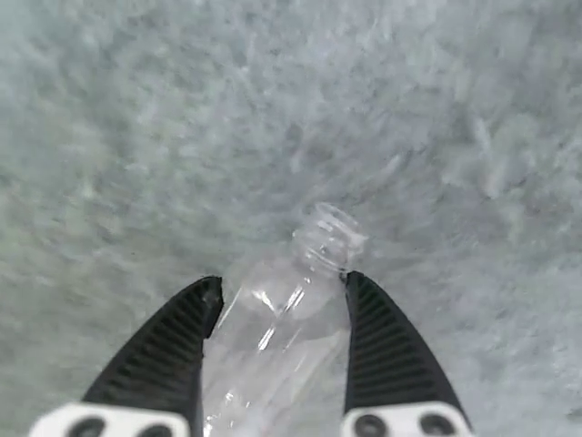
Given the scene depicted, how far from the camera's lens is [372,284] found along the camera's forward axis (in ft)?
0.40

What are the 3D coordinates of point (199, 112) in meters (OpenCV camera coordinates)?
(-0.029, -0.031, 0.120)

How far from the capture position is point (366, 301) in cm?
11.7

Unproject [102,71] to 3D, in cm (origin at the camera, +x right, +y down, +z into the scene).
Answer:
(-5.4, -4.1, 11.4)

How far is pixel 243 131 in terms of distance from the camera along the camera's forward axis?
0.403 ft

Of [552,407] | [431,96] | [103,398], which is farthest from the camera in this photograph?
[552,407]

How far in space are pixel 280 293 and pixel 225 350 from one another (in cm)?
2.9

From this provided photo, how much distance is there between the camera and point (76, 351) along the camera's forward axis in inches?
5.79

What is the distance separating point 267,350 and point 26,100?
106mm

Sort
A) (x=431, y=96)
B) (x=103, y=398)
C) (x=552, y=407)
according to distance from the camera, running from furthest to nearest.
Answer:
(x=552, y=407)
(x=431, y=96)
(x=103, y=398)

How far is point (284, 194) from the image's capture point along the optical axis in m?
0.13

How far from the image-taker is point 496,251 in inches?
5.77

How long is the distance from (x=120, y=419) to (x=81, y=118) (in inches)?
3.30

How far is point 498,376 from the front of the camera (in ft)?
0.56

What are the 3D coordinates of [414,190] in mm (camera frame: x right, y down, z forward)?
(38, -9, 134)

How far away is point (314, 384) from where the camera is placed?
150 millimetres

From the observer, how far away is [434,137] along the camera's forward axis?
0.421 feet

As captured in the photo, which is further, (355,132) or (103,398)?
(355,132)

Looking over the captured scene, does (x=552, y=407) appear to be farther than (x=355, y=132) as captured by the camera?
Yes

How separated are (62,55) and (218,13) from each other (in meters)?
0.04

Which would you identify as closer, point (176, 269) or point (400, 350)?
point (400, 350)

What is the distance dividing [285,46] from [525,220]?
0.10 m

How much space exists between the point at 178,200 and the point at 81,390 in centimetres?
8.6
